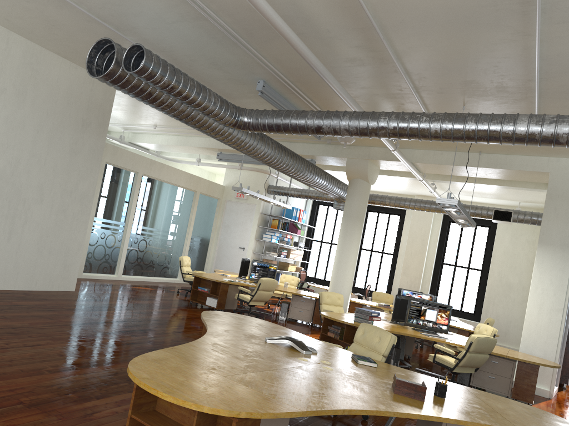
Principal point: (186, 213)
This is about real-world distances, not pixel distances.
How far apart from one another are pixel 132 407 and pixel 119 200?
1013 centimetres

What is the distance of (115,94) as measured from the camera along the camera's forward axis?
34.3 ft

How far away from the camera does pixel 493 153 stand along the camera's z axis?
9.96 meters

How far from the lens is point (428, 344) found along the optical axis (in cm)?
1306

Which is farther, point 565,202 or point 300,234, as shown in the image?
point 300,234

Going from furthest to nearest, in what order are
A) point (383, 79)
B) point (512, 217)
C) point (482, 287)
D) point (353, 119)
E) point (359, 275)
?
point (359, 275)
point (482, 287)
point (512, 217)
point (383, 79)
point (353, 119)

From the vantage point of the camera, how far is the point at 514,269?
1522cm

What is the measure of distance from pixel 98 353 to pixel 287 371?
2.87 metres

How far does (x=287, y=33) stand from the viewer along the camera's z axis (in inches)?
212

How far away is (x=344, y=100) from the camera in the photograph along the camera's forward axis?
7165 millimetres

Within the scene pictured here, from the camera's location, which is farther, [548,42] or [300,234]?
[300,234]

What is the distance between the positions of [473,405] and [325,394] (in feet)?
4.94

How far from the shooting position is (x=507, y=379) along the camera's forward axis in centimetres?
806

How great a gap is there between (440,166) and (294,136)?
3.23 meters

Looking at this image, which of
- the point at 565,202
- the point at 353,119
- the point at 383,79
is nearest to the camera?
the point at 353,119

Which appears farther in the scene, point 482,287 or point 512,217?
point 482,287

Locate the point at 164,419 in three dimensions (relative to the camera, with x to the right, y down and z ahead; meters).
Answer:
(-0.15, 1.44, 3.43)

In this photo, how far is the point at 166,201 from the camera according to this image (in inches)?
588

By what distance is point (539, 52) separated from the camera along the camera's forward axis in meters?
5.53

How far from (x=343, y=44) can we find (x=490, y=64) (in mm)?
1775

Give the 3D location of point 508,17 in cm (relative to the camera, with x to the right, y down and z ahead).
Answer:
(325, -197, 496)

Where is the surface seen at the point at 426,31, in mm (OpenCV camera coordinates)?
(2715, -2055, 5564)

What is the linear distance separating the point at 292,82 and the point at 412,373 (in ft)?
16.3
